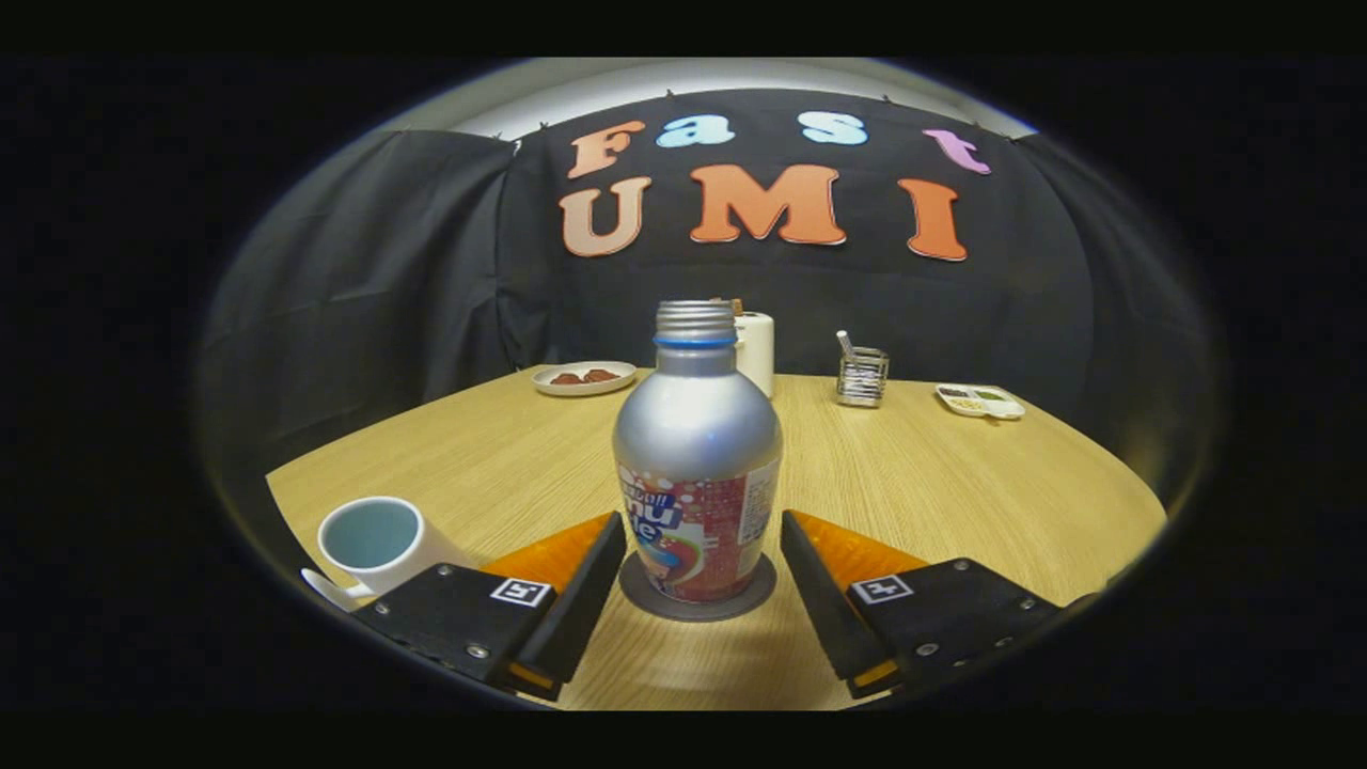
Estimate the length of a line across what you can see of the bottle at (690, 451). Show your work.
Actual size ≈ 6.3 cm
Opposite edges: (614, 451), (781, 451)
Size in the image = 781 - 614 = 167 px
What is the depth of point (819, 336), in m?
0.727
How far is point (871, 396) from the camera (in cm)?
49.6
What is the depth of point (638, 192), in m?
0.791
